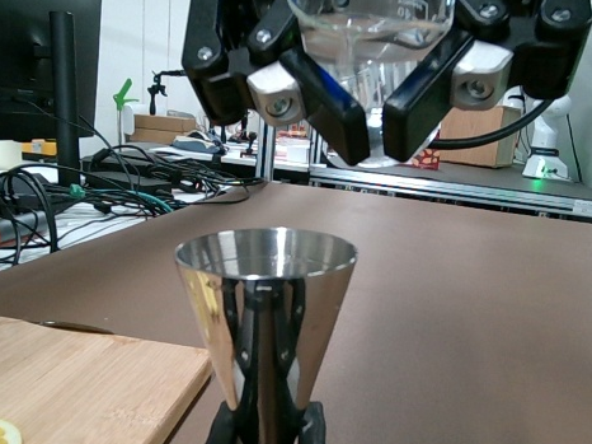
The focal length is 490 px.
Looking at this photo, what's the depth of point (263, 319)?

10 cm

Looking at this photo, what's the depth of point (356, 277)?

62 cm

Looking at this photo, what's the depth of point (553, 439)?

32 cm

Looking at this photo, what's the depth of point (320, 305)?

11 cm

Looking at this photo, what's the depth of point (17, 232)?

61 cm

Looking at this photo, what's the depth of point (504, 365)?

42 cm

